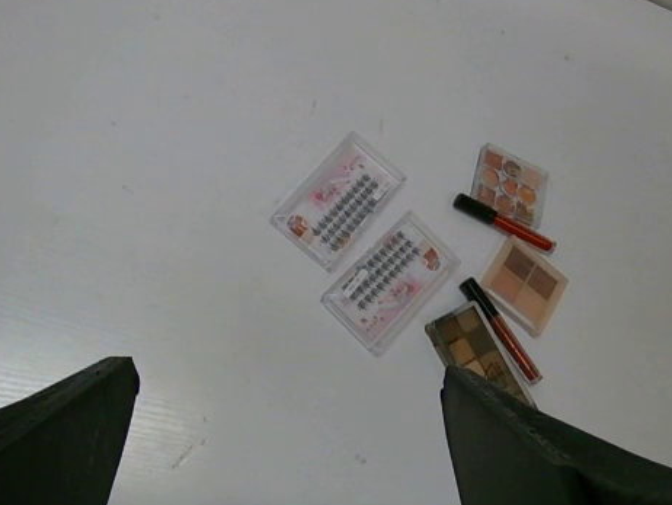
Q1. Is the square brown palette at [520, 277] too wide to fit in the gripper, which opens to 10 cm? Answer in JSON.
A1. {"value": false}

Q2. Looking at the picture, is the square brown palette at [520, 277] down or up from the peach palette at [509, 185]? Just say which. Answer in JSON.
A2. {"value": "down"}

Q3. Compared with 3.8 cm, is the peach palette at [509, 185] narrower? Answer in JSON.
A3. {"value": false}

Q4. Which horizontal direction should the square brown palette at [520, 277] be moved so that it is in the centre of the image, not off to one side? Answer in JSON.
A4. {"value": "left"}

